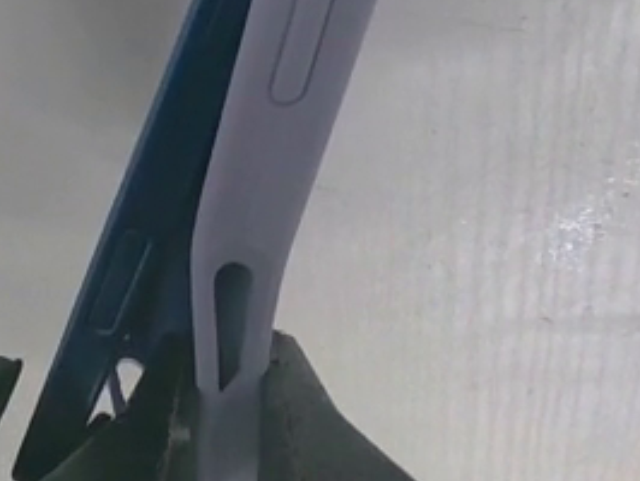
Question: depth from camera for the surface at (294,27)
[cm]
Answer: Roughly 9.9 cm

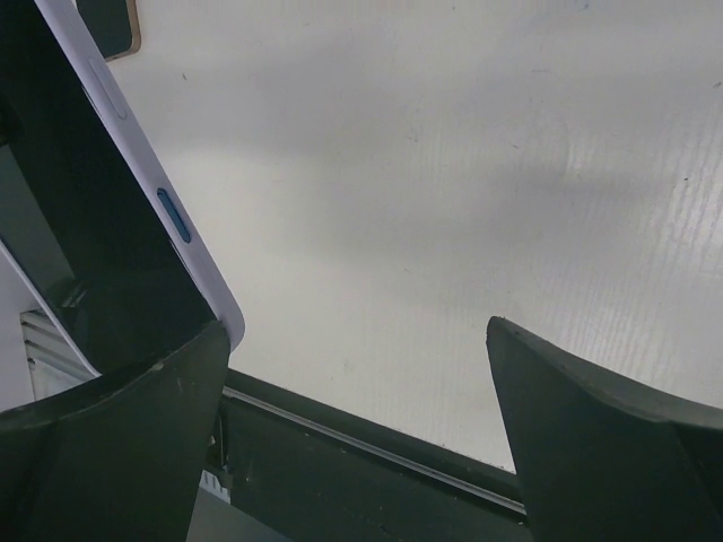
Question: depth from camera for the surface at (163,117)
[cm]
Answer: Roughly 40.6 cm

